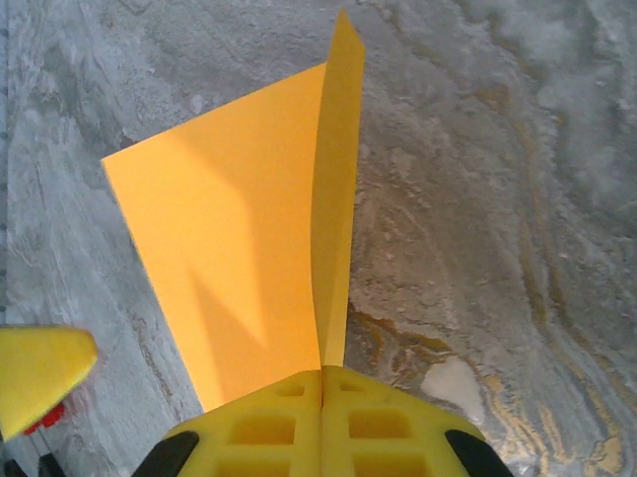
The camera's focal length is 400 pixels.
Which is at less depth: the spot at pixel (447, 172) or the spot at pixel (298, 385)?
The spot at pixel (298, 385).
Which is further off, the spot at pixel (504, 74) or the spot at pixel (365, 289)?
The spot at pixel (365, 289).
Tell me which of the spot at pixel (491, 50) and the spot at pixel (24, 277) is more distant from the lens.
The spot at pixel (24, 277).
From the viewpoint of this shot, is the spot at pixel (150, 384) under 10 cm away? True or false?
False.
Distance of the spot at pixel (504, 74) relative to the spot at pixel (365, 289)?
About 8.3 cm.
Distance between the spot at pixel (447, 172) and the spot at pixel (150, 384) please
About 23.6 cm.
